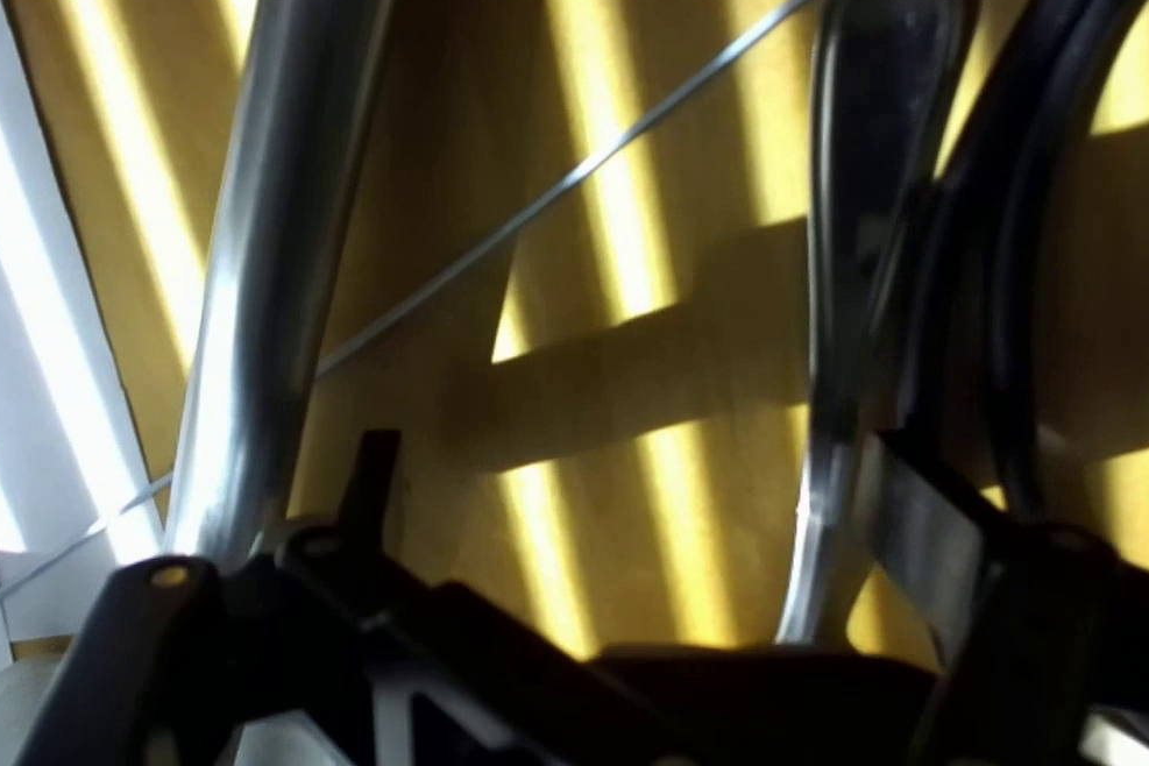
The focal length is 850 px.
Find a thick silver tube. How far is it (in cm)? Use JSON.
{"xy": [283, 219], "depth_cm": 13.5}
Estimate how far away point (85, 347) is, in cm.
17.0
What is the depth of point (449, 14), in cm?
14.8
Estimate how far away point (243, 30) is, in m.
0.152
